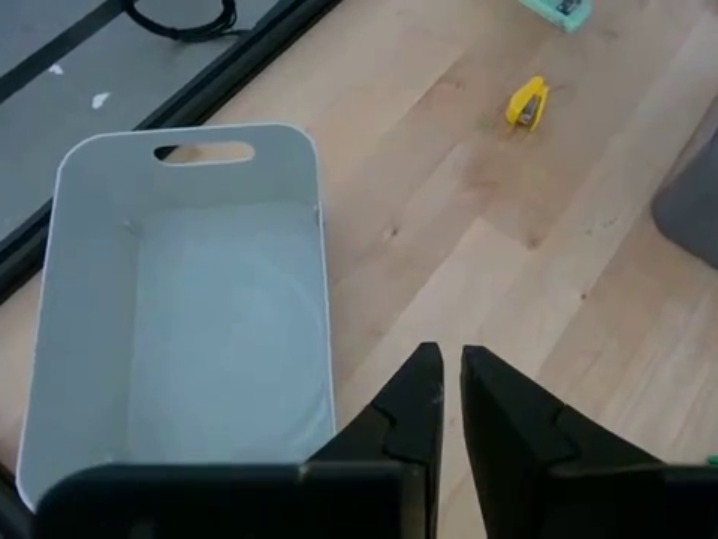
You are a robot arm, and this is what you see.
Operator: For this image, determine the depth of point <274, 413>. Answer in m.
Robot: 0.302m
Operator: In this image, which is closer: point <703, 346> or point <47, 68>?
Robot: Point <703, 346>
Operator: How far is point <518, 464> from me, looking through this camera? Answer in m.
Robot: 0.066m
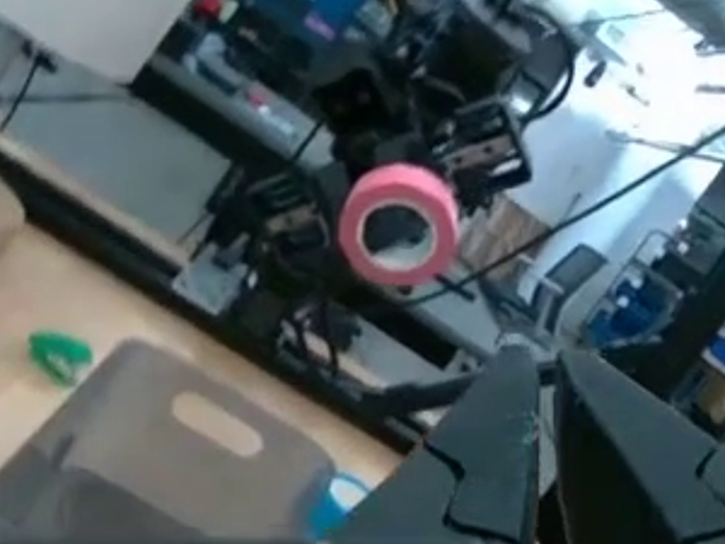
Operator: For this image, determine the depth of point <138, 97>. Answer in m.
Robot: 1.049m
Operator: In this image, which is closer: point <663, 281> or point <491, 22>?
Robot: Point <491, 22>
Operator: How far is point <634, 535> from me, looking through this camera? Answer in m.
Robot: 0.069m
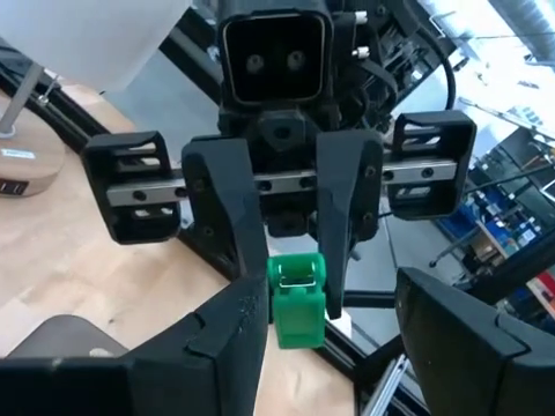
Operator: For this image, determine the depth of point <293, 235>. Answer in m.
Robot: 0.210m
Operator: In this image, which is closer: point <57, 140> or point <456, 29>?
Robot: Point <57, 140>
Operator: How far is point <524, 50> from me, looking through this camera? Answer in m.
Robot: 4.034m
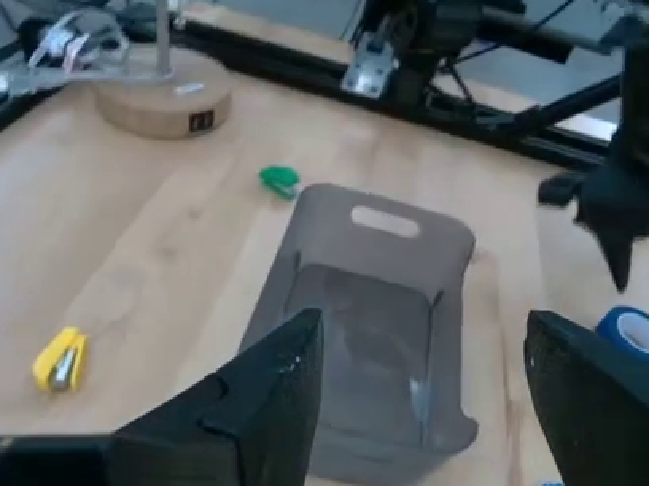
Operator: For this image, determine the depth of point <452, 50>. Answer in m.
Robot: 0.609m
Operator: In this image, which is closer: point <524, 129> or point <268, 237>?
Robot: Point <268, 237>
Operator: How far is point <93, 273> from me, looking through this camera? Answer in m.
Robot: 0.408m
